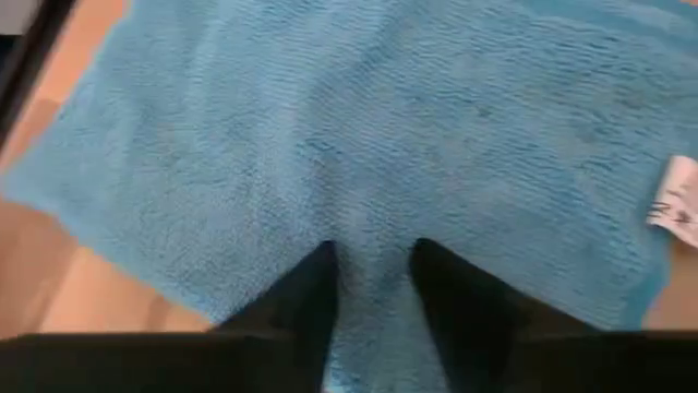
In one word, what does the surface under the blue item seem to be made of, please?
Wood
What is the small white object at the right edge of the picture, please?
It is a white tag with dark printing on it.
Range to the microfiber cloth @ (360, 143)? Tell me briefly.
Approximately 113 mm.
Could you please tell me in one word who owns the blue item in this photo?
Unknown
